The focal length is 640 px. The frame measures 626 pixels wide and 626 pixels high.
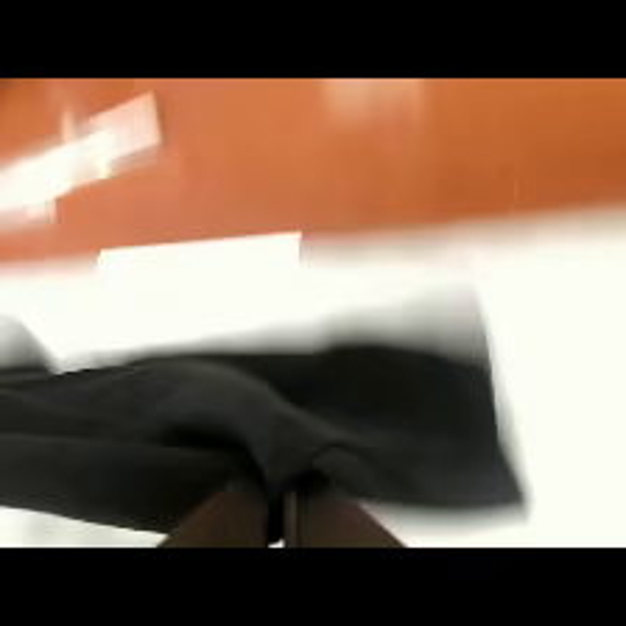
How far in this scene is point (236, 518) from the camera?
0.470ft

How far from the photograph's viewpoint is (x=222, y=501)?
15.4 centimetres

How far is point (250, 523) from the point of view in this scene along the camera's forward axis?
0.14m
